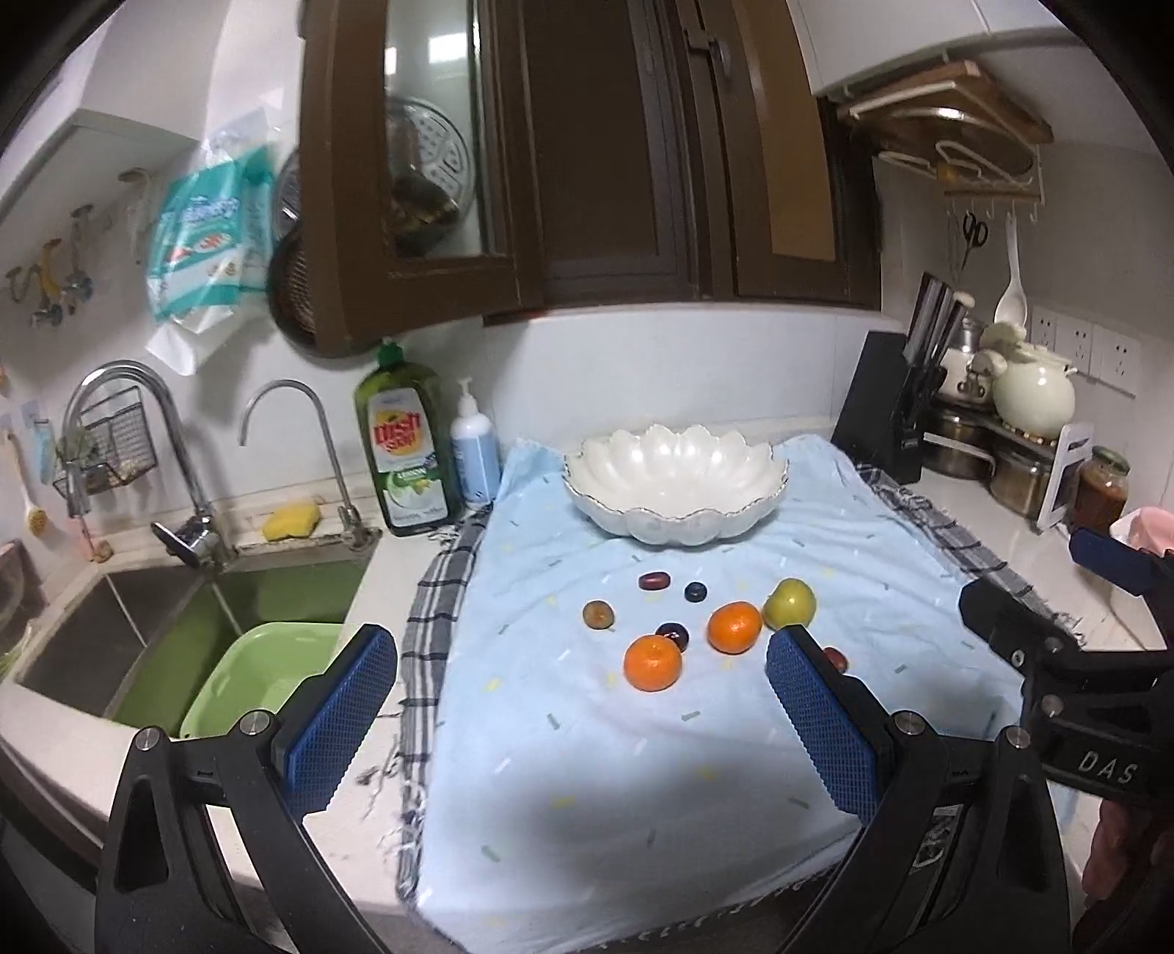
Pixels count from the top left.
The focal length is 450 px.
The estimated width of the pump bottle is 2.5 inches.
The z-distance from the camera to the white scalloped bowl is 25.1 inches.
The true length of the pump bottle, not its pixel size, is 6.9 inches.
In the depth comparison of the green basin and the green apple, the closer one is the green apple.
Checking the light blue cloth against the pump bottle, the one with less depth is the light blue cloth.
